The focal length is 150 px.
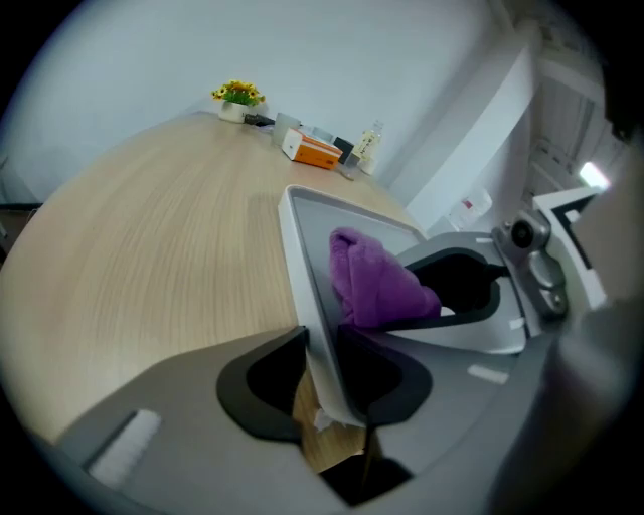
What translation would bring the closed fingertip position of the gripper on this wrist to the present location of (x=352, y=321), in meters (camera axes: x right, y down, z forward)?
(0.015, -0.005, -0.003)

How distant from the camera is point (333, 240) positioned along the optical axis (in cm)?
9.2

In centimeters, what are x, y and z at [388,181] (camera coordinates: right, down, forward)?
(53.7, -60.3, 109.0)

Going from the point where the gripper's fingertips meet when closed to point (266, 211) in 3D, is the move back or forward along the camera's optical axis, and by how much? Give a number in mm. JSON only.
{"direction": "forward", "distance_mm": 78}

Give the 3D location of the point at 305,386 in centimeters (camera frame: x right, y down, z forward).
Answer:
(-1.2, 9.3, 8.8)

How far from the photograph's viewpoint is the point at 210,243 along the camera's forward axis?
4.86 inches

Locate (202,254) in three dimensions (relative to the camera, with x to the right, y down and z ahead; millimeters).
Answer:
(-104, -1, 113)

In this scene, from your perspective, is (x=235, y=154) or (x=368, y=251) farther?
(x=235, y=154)

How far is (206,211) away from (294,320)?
150 mm

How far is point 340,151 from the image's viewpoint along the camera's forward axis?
1.357 feet

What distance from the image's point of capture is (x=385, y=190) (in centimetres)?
75.1

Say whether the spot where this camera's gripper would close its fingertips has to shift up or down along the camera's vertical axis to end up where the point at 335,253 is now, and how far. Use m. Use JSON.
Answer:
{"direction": "up", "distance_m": 0.055}

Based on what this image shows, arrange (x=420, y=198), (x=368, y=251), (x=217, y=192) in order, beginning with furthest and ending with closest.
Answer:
(x=420, y=198) > (x=217, y=192) > (x=368, y=251)

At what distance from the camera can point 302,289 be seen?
116mm

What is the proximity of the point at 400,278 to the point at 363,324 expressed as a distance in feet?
0.118

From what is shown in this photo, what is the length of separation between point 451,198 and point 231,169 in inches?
63.83

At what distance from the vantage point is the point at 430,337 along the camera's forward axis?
70 mm

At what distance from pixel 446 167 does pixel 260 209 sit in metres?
1.266

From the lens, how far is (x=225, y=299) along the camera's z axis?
10.2 centimetres

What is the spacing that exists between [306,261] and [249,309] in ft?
0.194

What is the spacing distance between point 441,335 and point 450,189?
1.483 m

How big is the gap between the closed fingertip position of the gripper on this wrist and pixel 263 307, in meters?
0.056

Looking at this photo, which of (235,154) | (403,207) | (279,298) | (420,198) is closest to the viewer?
(279,298)

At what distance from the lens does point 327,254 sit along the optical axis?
16.9 centimetres

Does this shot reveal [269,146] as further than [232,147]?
Yes

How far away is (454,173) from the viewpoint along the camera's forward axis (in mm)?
854

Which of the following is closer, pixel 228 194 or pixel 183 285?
pixel 183 285
